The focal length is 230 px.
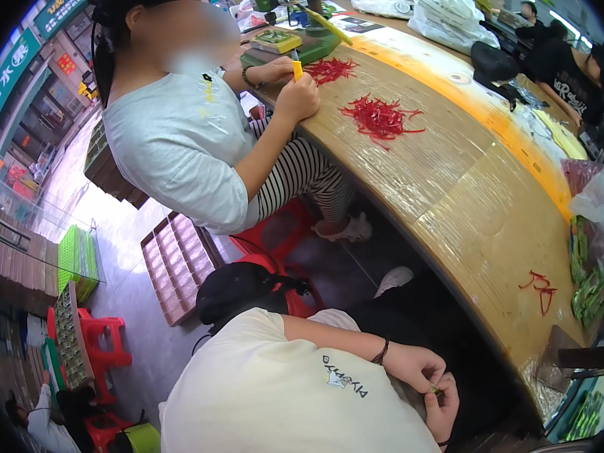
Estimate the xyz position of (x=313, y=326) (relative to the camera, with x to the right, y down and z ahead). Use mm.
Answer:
(18, 161, 352)

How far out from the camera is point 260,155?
430mm

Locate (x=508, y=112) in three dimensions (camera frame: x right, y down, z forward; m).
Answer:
(0.512, -0.297, 0.352)

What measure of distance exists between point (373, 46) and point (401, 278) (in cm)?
80.4

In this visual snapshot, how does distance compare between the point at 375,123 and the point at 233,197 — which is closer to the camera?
the point at 375,123

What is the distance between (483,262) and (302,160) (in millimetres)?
508

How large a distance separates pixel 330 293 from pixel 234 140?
2.887ft

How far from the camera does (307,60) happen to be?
512mm

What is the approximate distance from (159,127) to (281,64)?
11.69 inches

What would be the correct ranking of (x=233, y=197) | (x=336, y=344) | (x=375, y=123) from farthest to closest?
(x=233, y=197) → (x=375, y=123) → (x=336, y=344)

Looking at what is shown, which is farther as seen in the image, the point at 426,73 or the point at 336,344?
the point at 426,73

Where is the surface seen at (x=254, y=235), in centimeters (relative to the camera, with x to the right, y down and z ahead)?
(-17.9, 3.3, 87.4)

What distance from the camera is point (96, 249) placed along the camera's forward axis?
1.729 m

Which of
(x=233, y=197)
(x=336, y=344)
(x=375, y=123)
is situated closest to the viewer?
(x=336, y=344)

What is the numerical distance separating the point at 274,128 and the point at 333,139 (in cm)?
11.6

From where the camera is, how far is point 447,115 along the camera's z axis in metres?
0.377

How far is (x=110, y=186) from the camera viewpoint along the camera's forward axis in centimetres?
66.9

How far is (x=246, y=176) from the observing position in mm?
439

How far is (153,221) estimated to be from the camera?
1565 millimetres

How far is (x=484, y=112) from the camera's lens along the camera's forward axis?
364mm

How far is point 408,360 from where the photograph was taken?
0.284 metres

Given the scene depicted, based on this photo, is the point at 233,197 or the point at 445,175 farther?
the point at 233,197

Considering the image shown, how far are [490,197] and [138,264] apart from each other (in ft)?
6.427
